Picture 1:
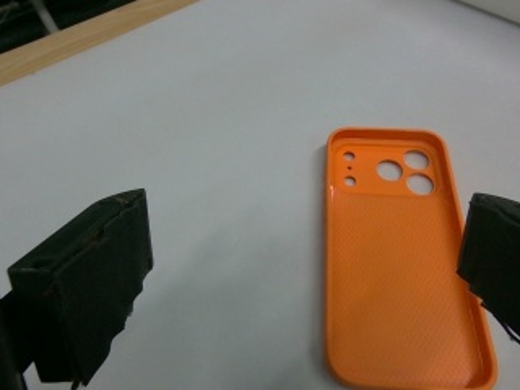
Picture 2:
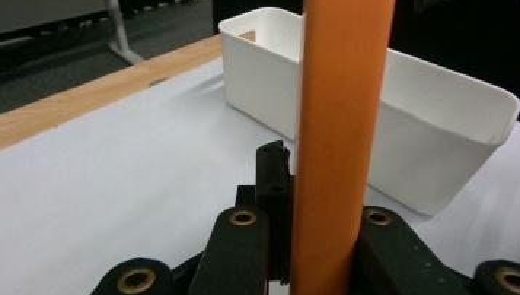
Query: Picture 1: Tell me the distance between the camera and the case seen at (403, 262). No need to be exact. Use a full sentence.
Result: Seen from the camera, the case seen at (403, 262) lies at a depth of 0.19m.
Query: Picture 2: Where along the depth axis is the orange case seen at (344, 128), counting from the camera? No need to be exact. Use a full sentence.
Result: Along the camera's viewing axis, the orange case seen at (344, 128) is 0.06m out.
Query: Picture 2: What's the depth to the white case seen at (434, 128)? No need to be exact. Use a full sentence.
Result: The distance between the lens and the white case seen at (434, 128) is 0.23m.
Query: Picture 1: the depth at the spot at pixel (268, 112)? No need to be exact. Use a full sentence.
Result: Seen from the camera, the spot at pixel (268, 112) lies at a depth of 0.27m.
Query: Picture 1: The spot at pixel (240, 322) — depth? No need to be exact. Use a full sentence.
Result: The spot at pixel (240, 322) appears at a camera distance of 0.18m.
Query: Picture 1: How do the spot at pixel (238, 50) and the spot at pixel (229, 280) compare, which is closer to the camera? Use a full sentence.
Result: Depth-wise, of the spot at pixel (238, 50) and the spot at pixel (229, 280), the nearer is the spot at pixel (229, 280).
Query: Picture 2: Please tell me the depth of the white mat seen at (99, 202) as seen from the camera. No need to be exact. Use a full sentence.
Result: Measured from the camera, the white mat seen at (99, 202) is 0.27m away.
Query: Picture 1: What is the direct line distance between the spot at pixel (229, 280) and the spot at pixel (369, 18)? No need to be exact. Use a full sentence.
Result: The segment joining the spot at pixel (229, 280) and the spot at pixel (369, 18) has a length of 0.29m.
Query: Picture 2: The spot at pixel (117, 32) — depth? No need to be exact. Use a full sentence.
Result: Seen from the camera, the spot at pixel (117, 32) lies at a depth of 1.68m.
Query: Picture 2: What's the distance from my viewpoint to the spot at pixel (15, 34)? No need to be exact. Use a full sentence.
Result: From the look of it, the spot at pixel (15, 34) is 1.77m from the camera.
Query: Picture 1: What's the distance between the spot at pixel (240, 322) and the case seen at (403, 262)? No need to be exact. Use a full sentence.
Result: The segment joining the spot at pixel (240, 322) and the case seen at (403, 262) has a length of 0.09m.
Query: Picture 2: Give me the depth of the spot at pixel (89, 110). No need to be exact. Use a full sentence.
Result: From where the picture was taken, the spot at pixel (89, 110) is about 0.40m away.
